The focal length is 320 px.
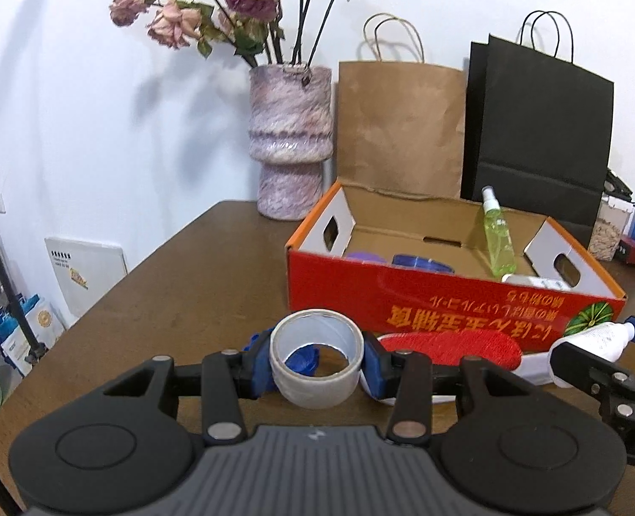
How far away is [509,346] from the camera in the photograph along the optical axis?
209mm

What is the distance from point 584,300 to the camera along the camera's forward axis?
19.9cm

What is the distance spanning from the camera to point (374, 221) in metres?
0.457

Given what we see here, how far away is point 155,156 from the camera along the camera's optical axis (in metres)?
0.607

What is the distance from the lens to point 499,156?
0.389m

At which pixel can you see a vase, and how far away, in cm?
(290, 144), 42.7 cm

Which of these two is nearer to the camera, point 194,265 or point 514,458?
point 514,458

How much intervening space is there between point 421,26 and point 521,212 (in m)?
0.351

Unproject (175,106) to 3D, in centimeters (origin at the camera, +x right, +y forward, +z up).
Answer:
(-29.3, 55.0, 31.4)

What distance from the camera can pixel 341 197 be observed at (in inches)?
16.83

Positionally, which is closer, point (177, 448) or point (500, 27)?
point (177, 448)

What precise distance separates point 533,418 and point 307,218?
10.60 inches

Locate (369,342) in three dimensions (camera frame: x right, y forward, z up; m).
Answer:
(0.022, 0.130, -0.036)

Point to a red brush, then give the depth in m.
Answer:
(451, 347), 0.211 m

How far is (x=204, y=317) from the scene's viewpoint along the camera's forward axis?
28.0 cm

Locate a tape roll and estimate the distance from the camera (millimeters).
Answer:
(316, 357), 217 millimeters

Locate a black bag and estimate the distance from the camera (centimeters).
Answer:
[536,135], 36.3 centimeters

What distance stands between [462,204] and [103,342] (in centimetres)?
46.6

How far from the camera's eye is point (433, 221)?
1.424 feet

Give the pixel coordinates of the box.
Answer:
(447, 304)

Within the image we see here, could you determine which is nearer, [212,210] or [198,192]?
[212,210]

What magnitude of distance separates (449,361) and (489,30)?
546mm

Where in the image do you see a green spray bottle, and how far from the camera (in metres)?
(498, 237), 0.354 metres
